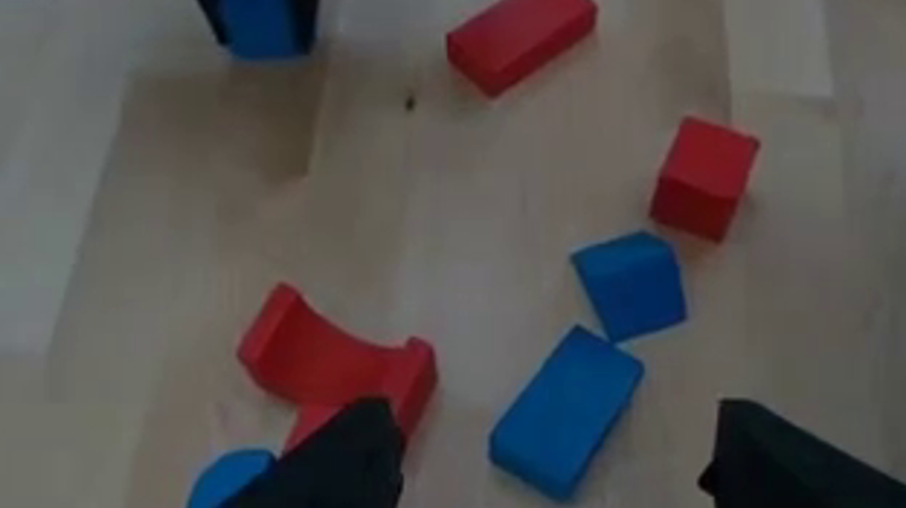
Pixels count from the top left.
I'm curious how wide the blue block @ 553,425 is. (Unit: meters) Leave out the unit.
0.031

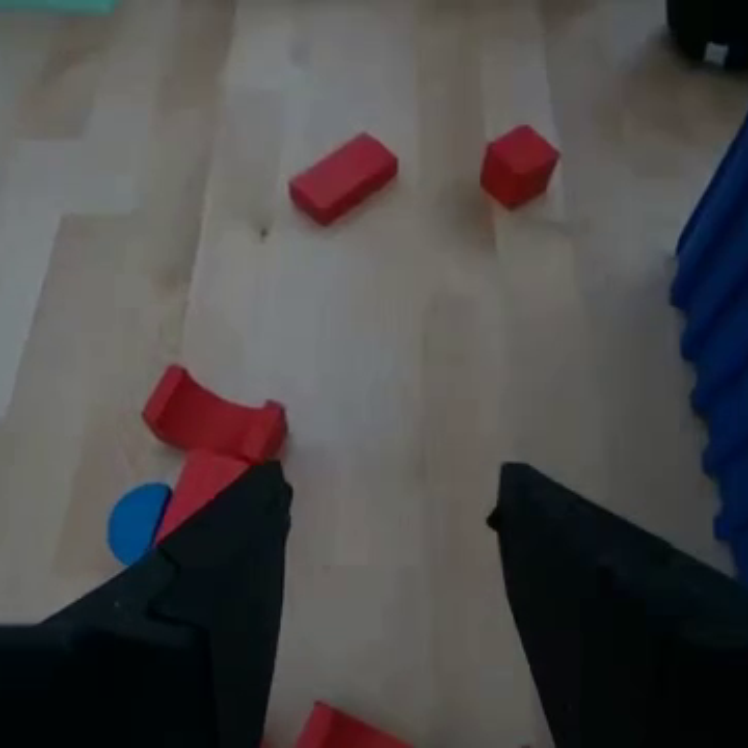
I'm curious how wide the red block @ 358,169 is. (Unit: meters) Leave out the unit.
0.034

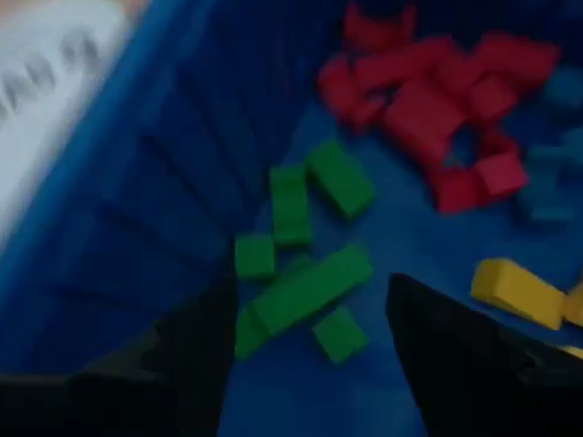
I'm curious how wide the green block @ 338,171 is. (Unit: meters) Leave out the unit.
0.034

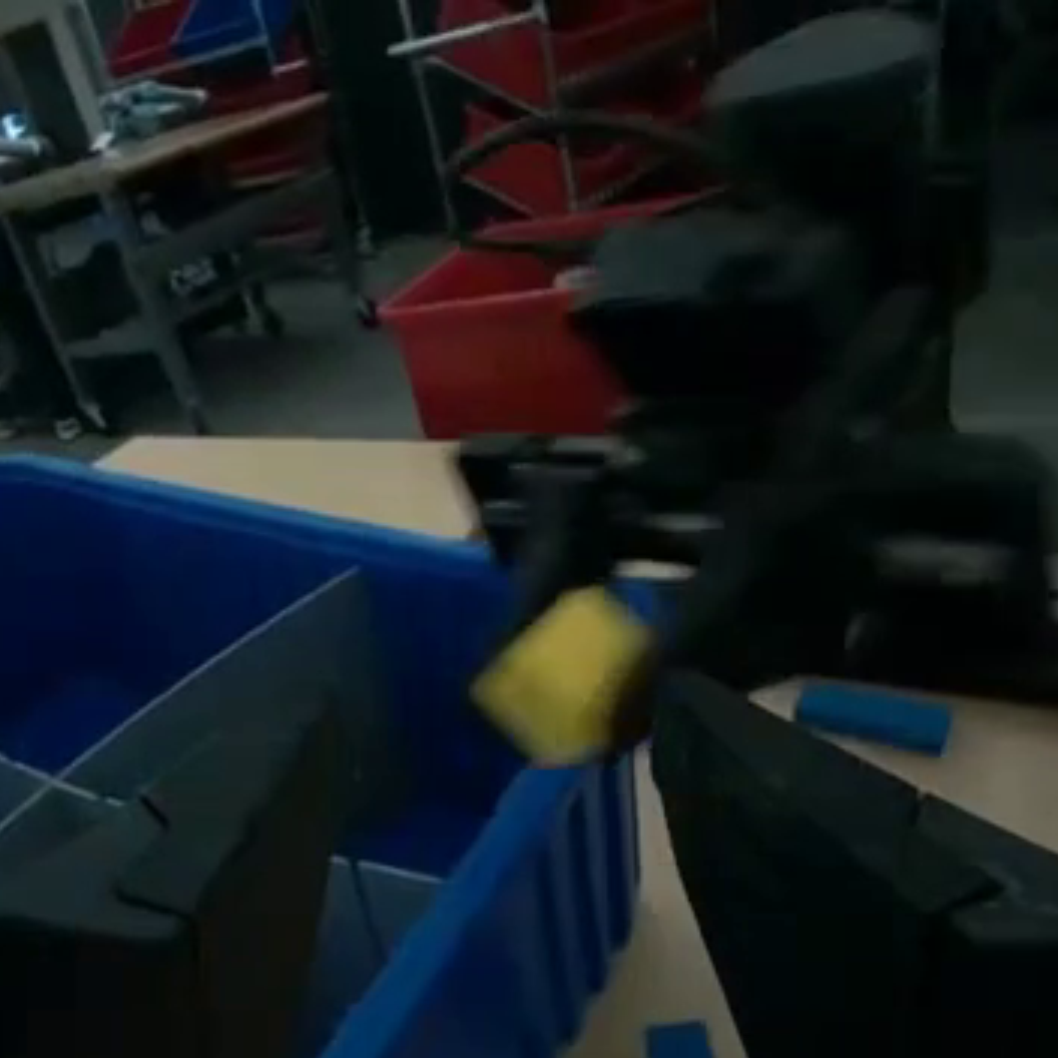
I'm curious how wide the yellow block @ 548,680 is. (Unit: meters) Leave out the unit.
0.031

